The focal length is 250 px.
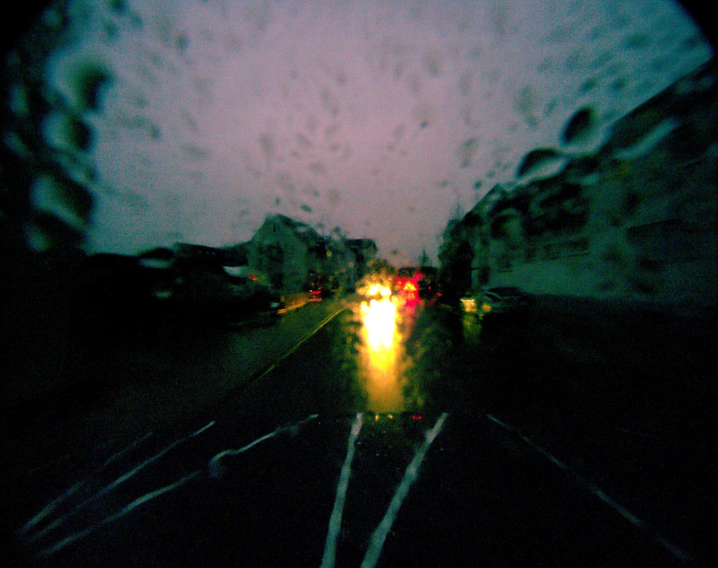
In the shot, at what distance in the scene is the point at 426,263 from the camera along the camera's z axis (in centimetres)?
4055

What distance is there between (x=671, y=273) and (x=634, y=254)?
1436mm

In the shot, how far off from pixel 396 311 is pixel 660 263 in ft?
35.3

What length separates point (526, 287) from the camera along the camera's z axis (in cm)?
1575

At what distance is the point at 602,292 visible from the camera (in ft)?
34.3

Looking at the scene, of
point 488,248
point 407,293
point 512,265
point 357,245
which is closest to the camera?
point 512,265

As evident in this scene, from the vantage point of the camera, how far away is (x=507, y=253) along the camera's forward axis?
18119mm

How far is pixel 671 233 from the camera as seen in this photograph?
26.3 feet

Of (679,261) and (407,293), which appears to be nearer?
(679,261)

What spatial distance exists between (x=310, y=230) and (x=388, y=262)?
105 ft

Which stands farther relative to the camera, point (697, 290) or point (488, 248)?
point (488, 248)

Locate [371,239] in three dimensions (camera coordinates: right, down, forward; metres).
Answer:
(2.91, -11.95, 63.30)

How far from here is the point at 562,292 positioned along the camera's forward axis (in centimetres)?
1264

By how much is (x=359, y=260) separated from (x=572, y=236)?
47066 mm

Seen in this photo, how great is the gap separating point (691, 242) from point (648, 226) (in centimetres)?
132

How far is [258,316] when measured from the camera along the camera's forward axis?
11.5 metres

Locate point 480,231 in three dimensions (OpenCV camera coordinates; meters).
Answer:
(10.76, -4.91, 22.56)

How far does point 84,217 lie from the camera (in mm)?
2847

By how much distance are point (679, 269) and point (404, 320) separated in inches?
351

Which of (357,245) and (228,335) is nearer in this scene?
(228,335)

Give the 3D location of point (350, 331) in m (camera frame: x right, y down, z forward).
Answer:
(-0.35, 1.63, 9.14)

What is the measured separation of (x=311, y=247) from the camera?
38.3m

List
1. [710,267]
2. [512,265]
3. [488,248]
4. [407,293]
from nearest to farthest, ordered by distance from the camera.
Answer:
[710,267]
[512,265]
[488,248]
[407,293]
